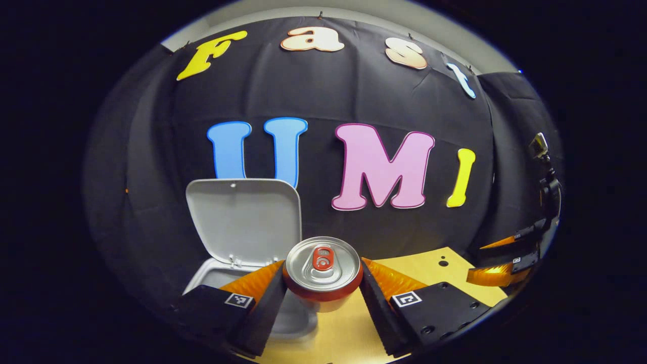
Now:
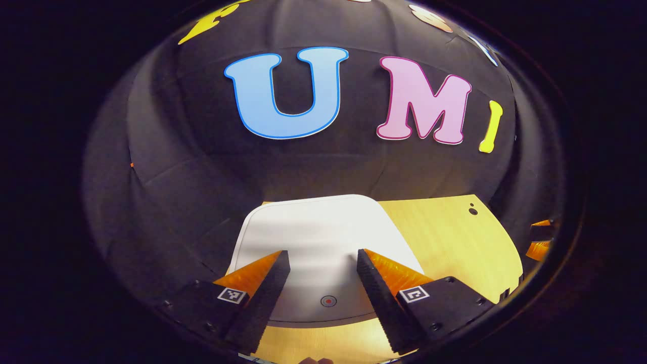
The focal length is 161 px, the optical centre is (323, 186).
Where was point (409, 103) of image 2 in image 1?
[363, 173]
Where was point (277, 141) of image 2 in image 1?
hidden
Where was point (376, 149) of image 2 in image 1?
[333, 218]
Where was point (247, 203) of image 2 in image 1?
hidden
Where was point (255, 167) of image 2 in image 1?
hidden
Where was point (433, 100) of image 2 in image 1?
[389, 166]
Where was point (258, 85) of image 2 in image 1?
[233, 155]
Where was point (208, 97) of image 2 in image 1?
[194, 155]
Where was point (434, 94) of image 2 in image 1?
[390, 159]
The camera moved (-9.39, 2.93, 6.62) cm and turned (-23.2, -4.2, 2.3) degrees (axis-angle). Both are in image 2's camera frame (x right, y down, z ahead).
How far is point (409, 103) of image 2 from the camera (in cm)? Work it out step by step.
In image 1: (363, 173)
Lens distortion: too large to triangulate
Depth by eye ≈ 36.0 cm
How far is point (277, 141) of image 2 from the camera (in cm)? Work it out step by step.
In image 1: hidden, so can't triangulate
Depth by eye ≈ 46.2 cm
